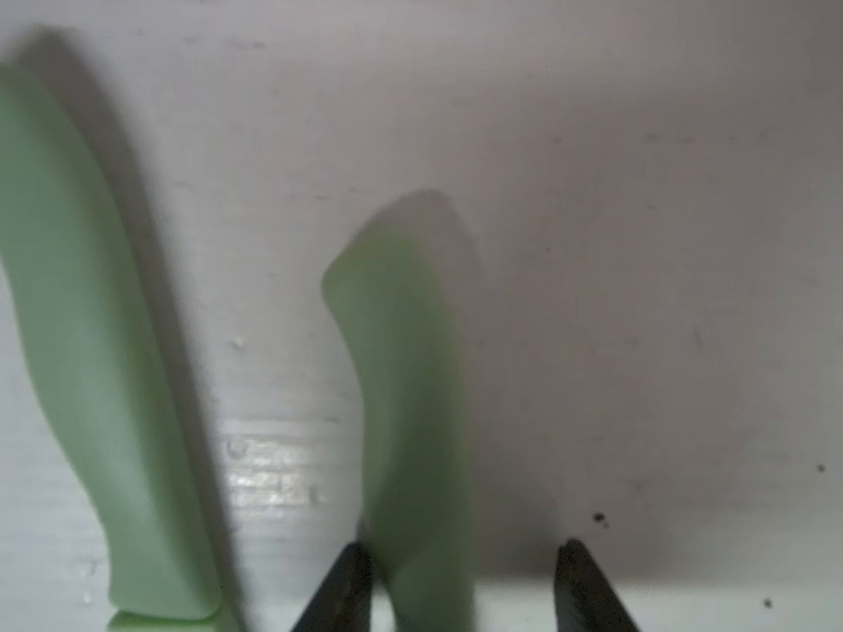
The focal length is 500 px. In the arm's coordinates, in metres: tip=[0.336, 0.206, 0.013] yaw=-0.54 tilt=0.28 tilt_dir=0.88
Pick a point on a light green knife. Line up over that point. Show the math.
Light green knife: at (12, 149)
Going straight down, the gripper lands at: (460, 568)
Offset right in the picture ≈ -0.064 m
Offset up in the picture ≈ 0.071 m
Picture right, in the arm's axes = (cos(yaw), sin(yaw)) = (cos(-0.54), sin(-0.54)) = (0.858, -0.514)
Picture up, in the arm's axes = (-sin(yaw), cos(yaw)) = (0.514, 0.858)
Move = offset right × picture right + offset up × picture up = -0.064 × (0.858, -0.514) + 0.071 × (0.514, 0.858) = (-0.018, 0.094) m
New position = tip + move = (0.336, 0.206) + (-0.018, 0.094) = (0.318, 0.300) m
Distance to move = √((-0.018)² + 0.094²) = 0.096 m
Lined up to begin with (within 0.02 m)? 0.096 ≥ 0.02, so no
